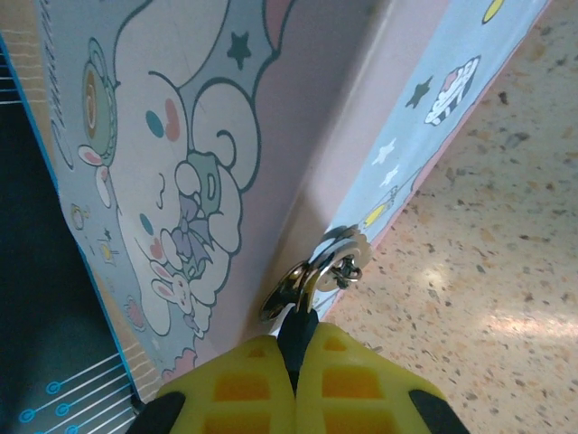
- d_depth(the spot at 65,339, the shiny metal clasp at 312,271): 46.7 centimetres
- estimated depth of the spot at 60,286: 56.5 centimetres
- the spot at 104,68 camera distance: 9.9 centimetres
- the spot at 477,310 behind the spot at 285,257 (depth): 4.0 centimetres
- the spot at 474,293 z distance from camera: 11.9 centimetres
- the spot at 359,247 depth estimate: 10.2 centimetres
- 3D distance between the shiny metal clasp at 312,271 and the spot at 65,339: 62.0 centimetres
